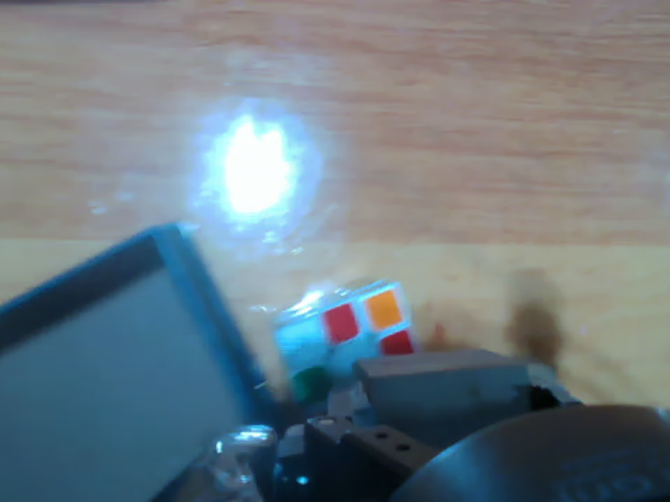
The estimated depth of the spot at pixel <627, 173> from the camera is 33.7 centimetres.
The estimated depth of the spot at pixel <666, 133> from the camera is 33.9 centimetres.
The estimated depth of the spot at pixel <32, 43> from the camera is 30.8 centimetres.
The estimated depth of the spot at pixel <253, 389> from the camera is 31.1 centimetres.
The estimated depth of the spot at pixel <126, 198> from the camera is 31.1 centimetres.
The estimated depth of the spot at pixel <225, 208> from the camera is 31.5 centimetres.
